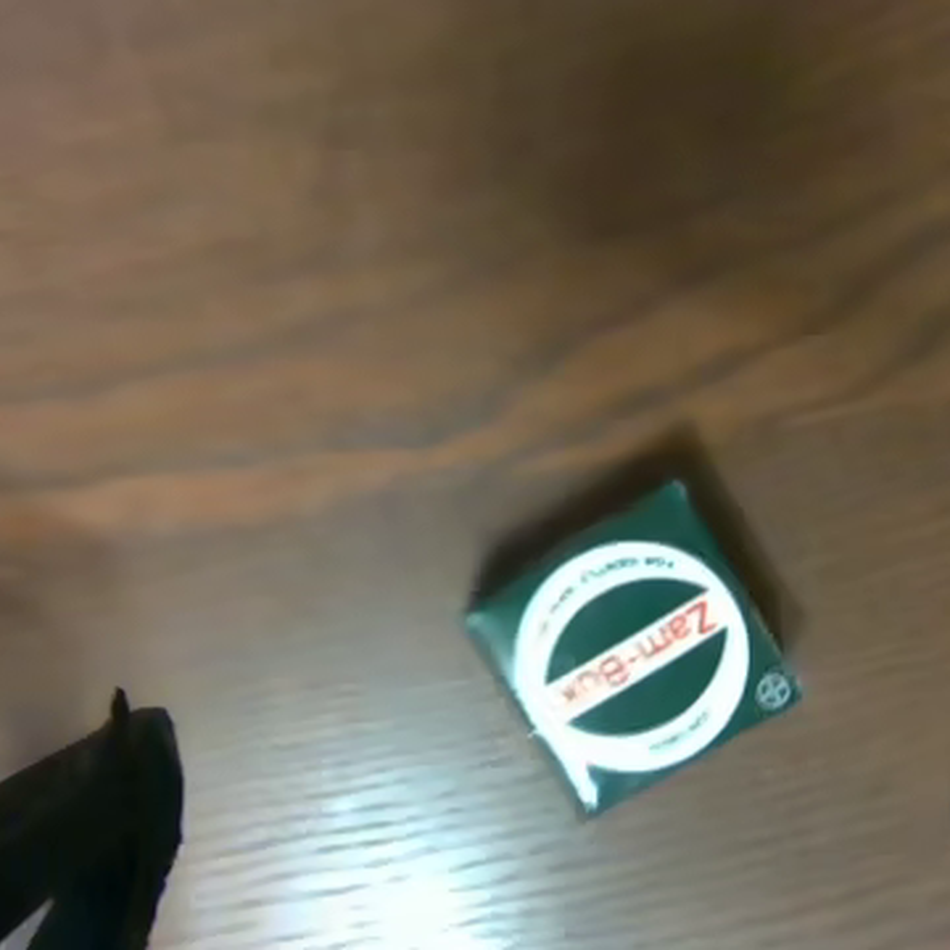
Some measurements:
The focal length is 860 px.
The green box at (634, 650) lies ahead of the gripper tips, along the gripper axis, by 10 centimeters.
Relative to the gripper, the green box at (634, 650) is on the right.
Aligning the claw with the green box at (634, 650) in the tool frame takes 2 centimeters right and 5 centimeters down.
